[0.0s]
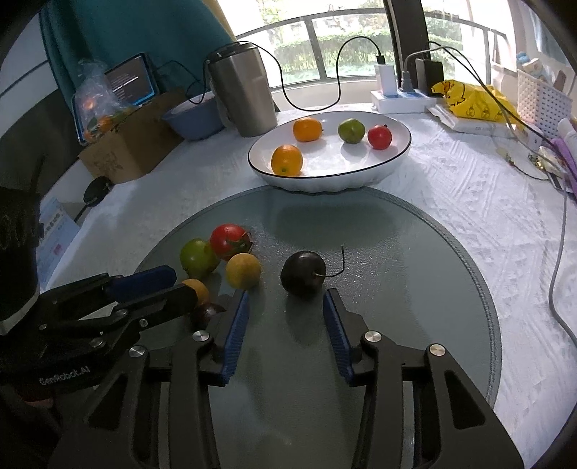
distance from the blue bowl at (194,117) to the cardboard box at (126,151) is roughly 15.5 cm
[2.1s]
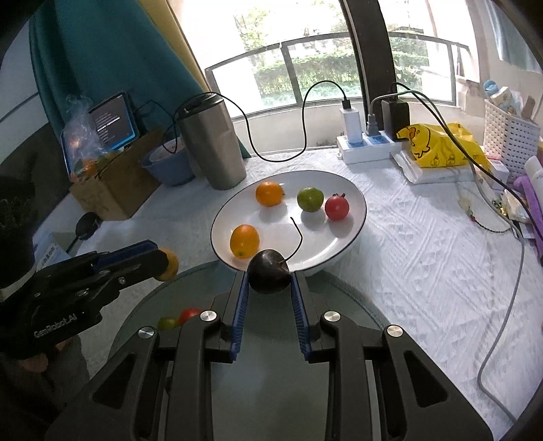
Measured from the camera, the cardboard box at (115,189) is 36.1 cm away.
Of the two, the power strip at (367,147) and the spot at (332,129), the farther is the spot at (332,129).
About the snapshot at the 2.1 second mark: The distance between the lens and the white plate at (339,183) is 24.7 cm.
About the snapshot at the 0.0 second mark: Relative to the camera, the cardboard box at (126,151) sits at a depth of 33.6 cm.
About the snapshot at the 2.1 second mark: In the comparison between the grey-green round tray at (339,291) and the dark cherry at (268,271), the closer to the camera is the dark cherry.
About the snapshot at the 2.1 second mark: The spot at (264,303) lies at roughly 18.4 cm from the camera.
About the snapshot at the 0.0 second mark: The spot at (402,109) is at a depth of 28.3 cm.
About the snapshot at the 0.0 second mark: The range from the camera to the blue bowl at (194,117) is 36.1 cm.
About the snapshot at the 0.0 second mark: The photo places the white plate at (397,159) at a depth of 15.7 cm.
